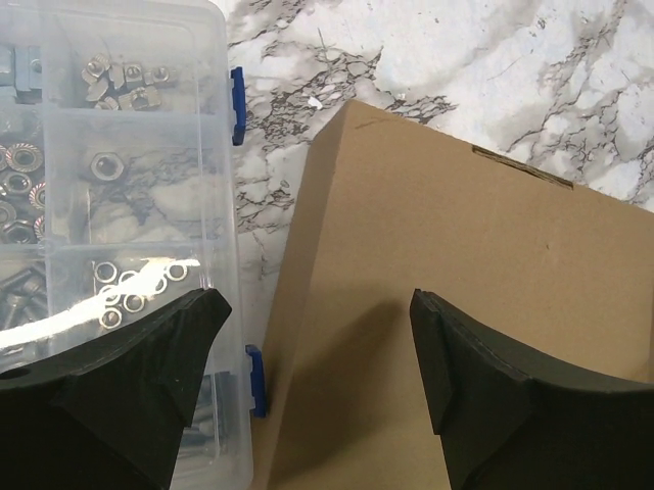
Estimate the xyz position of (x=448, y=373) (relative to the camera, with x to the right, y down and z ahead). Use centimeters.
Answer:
(3.2, 3.3, 10.8)

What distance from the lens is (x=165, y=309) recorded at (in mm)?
119

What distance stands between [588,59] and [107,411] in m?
0.36

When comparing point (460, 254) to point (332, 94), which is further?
point (332, 94)

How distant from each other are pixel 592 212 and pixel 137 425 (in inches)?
8.17

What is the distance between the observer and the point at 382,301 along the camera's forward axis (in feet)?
0.52

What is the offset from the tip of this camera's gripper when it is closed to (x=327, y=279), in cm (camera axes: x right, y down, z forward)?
(0.6, -0.8, 0.3)

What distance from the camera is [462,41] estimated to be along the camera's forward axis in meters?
0.26

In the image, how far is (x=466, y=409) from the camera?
94mm

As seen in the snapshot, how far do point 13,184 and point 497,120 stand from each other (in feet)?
0.88

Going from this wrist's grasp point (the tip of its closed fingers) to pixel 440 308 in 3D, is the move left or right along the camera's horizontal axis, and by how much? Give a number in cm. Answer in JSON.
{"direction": "right", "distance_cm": 4.0}

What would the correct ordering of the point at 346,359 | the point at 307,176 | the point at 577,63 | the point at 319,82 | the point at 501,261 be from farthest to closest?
1. the point at 577,63
2. the point at 319,82
3. the point at 307,176
4. the point at 501,261
5. the point at 346,359

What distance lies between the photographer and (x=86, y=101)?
7.21 inches

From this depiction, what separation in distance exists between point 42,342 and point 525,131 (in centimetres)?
29.8

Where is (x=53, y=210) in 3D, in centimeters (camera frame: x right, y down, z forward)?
(-12.2, -1.7, 17.5)

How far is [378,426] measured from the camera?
15.5 centimetres

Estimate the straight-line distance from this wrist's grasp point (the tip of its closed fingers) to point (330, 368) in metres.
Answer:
0.03

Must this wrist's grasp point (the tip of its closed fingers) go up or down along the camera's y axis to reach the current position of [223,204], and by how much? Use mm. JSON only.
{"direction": "up", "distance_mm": 41}

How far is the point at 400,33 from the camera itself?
24.3 cm

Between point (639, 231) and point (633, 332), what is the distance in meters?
0.05

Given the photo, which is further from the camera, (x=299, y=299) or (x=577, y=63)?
(x=577, y=63)

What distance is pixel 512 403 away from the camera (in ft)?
0.23

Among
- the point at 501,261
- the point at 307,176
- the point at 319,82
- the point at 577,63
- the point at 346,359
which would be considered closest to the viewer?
the point at 346,359

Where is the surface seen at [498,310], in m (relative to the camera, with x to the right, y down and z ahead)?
(0.073, 0.027, 0.174)

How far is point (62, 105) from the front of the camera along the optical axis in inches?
7.10

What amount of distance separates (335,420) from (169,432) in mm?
64

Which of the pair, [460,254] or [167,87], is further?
[167,87]
